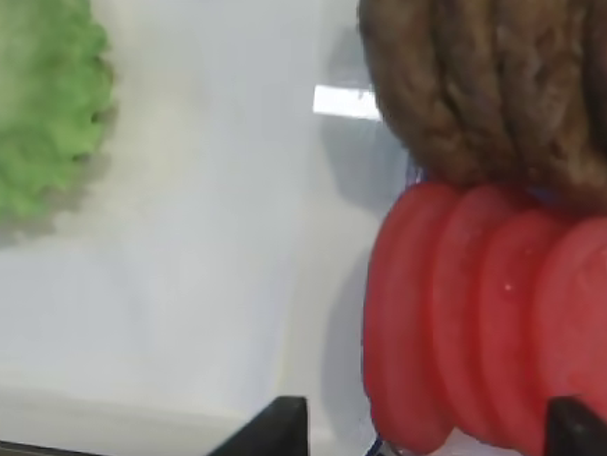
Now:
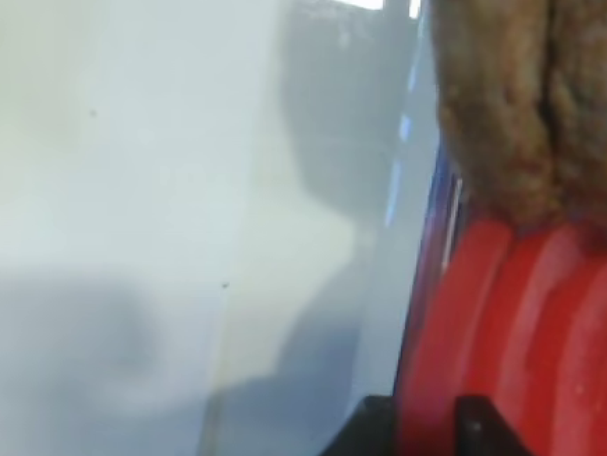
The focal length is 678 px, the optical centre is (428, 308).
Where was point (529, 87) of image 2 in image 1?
[426, 83]
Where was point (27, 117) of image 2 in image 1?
[172, 165]
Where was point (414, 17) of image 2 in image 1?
hidden
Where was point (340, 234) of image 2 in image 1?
[365, 224]
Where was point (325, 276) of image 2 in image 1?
[356, 254]
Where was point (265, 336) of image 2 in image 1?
[317, 298]
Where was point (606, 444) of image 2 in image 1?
[521, 323]
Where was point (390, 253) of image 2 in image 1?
hidden
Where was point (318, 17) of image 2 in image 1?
[344, 85]
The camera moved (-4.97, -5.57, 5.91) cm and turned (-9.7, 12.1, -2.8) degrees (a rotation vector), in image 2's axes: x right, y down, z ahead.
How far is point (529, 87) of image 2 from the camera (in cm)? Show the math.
Match in image 1: (426, 83)
Lens distortion: small
With the camera's turn undone = (426, 83) rotated by (9.7, -12.1, 2.8) degrees = (290, -64)
Disparity in x = 290 - 529 = -239 px
Pixels from centre = 290 - 428 = -138 px
Depth = (focal length * move right - pixels from centre * move ahead) / disparity = (678 * (-4.97) - (-138) * 5.91) / (-239) = (-3369.66 - (-815.58)) / (-239) = -2554.08 / (-239) = 10.7 cm
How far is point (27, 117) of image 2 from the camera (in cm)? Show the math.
Match in image 1: (172, 165)
Lens distortion: small
With the camera's turn undone = (172, 165) rotated by (9.7, -12.1, 2.8) degrees = (-19, -5)
Disparity in y = -5 - 117 = -122 px
Pixels from centre = -5 - 308 = -313 px
Depth = (focal length * move down - pixels from centre * move ahead) / disparity = (678 * (-5.57) - (-313) * 5.91) / (-122) = (-3776.46 - (-1849.83)) / (-122) = -1926.63 / (-122) = 15.8 cm
